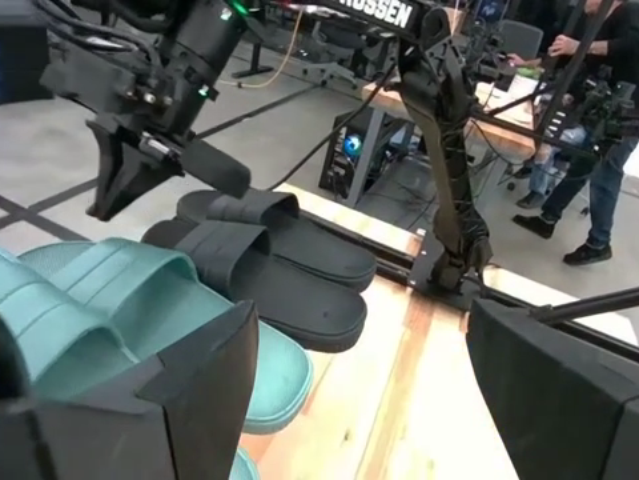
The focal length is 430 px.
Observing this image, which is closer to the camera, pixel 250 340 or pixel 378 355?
pixel 250 340

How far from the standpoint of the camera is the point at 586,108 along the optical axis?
1943 millimetres

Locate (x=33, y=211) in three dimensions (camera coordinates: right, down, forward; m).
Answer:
(-1.324, -0.133, 2.006)

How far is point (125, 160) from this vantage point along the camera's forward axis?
35.4 cm

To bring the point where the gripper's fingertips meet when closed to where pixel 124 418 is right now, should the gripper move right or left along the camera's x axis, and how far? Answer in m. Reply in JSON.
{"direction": "left", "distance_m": 0.034}

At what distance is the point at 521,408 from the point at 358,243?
0.737 metres

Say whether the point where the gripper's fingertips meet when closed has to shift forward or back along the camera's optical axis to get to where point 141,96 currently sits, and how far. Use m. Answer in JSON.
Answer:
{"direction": "forward", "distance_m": 0.192}

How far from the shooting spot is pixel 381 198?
8.201ft

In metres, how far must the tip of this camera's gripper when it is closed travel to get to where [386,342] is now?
0.550

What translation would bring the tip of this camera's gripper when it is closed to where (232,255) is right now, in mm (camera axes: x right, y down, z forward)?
(-91, -6, 282)

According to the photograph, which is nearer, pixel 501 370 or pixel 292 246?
pixel 501 370

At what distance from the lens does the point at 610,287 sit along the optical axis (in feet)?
8.599

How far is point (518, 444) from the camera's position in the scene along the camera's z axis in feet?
0.273

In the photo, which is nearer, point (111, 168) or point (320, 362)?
point (111, 168)

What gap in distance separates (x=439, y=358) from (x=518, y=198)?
3.247 meters

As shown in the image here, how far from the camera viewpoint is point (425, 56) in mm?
445

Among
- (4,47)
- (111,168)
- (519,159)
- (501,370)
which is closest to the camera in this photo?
(501,370)

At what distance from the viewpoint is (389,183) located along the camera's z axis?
8.839 ft

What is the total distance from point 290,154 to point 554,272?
1.936 metres

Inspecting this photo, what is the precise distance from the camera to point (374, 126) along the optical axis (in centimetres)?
198.8

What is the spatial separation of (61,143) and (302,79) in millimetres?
2847

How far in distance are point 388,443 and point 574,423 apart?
0.480 m

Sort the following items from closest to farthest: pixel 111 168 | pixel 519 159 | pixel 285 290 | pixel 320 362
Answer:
pixel 111 168, pixel 285 290, pixel 320 362, pixel 519 159

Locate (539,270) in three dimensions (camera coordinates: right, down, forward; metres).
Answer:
(1.353, 0.184, 2.610)

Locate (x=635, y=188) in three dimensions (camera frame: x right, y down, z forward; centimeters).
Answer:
(327.3, -53.1, 436.7)

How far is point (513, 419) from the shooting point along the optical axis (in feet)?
0.278

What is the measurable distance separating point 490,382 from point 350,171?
2.490 m
